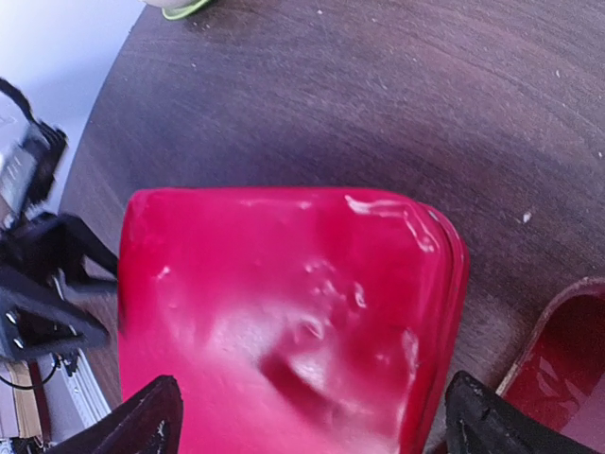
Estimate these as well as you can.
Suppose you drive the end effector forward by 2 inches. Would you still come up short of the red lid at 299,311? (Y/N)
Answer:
N.
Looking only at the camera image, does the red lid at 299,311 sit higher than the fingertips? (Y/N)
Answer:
Y.
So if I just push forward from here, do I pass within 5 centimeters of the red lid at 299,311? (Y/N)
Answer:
Y.
